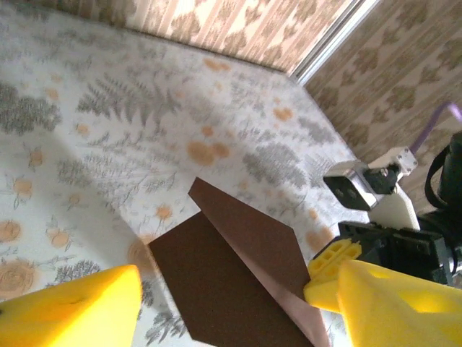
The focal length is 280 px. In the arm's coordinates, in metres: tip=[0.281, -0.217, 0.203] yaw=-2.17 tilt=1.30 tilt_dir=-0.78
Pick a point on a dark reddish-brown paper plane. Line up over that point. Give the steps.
Dark reddish-brown paper plane: pixel (232, 264)
Going straight down, the gripper lands: below the picture
Offset right in the picture ≈ 0.062 m
Offset up in the picture ≈ 0.070 m
Picture right, in the arm's axes = (cos(yaw), sin(yaw)) = (cos(-2.17), sin(-2.17)) = (-0.564, -0.826)
Picture up, in the arm's axes = (-sin(yaw), cos(yaw)) = (0.826, -0.564)
Move = offset right · picture right + offset up · picture up = 0.062 · (-0.564, -0.826) + 0.070 · (0.826, -0.564) = (0.023, -0.091) m
Goal = tip + move = (0.281, -0.217) + (0.023, -0.091) = (0.304, -0.308) m
Distance to move = √(0.023² + (-0.091)²) = 0.094 m
Already lined up (within 0.02 m)? 0.094 ≥ 0.02, so no
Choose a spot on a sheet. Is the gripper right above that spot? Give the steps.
Sheet: pixel (116, 116)
Going straight down, the gripper lands: below the picture
Offset right in the picture ≈ -0.073 m
Offset up in the picture ≈ 0.267 m
Picture right, in the arm's axes = (cos(yaw), sin(yaw)) = (cos(-2.17), sin(-2.17)) = (-0.564, -0.826)
Picture up, in the arm's axes = (-sin(yaw), cos(yaw)) = (0.826, -0.564)
Move = offset right · picture right + offset up · picture up = -0.073 · (-0.564, -0.826) + 0.267 · (0.826, -0.564) = (0.262, -0.090) m
Goal = tip + move = (0.281, -0.217) + (0.262, -0.090) = (0.543, -0.307) m
Distance to move = √(0.262² + (-0.090)²) = 0.277 m
Lined up (within 0.02 m)? 0.277 ≥ 0.02, so no
